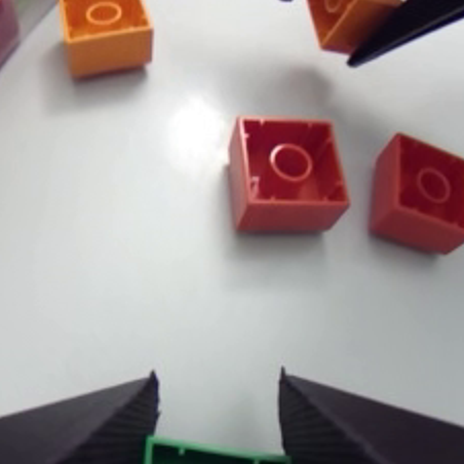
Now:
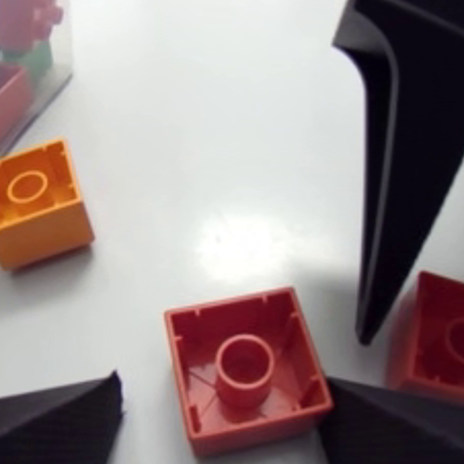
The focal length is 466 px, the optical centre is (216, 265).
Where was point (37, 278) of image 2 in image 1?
[96, 88]
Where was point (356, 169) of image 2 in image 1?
hidden
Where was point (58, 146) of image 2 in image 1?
out of view
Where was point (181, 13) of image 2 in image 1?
out of view
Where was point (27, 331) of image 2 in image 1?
[88, 125]
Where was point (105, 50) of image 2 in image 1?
out of view
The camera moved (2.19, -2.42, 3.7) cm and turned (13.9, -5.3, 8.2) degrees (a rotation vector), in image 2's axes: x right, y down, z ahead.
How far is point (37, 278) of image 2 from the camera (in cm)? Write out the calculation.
In image 1: (96, 88)
Lens distortion: too large to triangulate
Depth by eye ~ 14.1 cm
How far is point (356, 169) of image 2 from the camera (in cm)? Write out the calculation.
In image 1: hidden, so can't triangulate
Depth by eye ~ 16.7 cm
